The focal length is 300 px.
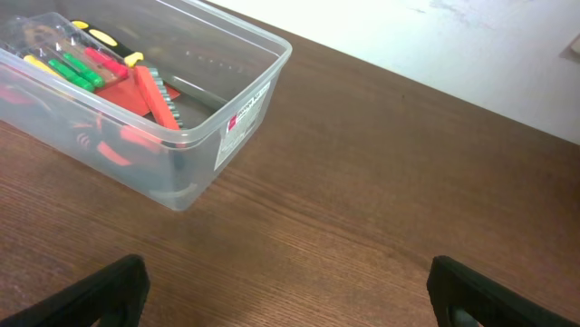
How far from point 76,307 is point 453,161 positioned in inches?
17.93

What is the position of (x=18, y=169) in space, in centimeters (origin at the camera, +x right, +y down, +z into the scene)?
(-21.9, 0.6, 23.8)

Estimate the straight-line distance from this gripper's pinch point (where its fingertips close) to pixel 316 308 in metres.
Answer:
0.152

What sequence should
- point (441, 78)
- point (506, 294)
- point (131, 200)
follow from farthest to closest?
point (441, 78) > point (131, 200) > point (506, 294)

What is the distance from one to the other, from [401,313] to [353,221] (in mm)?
89

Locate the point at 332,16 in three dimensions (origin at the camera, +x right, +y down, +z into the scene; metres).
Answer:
(0.084, -0.272, 0.547)

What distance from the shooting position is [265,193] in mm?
288

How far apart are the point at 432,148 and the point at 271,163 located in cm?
25.4

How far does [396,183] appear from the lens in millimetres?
351

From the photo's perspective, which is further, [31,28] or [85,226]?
[31,28]

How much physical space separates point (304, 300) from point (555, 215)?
1.267 feet

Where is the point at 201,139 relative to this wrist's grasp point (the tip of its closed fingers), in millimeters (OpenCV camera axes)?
(-55, -50, 95)

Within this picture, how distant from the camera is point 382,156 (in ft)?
1.246

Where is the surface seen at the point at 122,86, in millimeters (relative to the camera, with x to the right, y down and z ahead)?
(-179, -82, 317)

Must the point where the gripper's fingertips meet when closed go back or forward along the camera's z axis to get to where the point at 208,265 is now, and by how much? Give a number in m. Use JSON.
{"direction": "forward", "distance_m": 0.130}

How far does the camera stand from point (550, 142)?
55.6 centimetres

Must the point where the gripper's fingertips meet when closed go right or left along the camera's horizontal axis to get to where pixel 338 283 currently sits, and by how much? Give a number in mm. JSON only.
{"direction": "right", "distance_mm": 43}

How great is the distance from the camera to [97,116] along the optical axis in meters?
0.192

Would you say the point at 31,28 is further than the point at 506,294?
Yes

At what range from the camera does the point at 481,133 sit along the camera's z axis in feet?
1.649

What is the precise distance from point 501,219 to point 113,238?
41.7 cm

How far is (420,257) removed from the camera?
0.932 feet

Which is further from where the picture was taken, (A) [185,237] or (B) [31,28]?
(B) [31,28]

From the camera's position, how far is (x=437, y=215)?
1.088ft

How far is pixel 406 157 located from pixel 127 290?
0.374m

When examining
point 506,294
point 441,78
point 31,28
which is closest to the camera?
point 506,294

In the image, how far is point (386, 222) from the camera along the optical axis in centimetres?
30.4
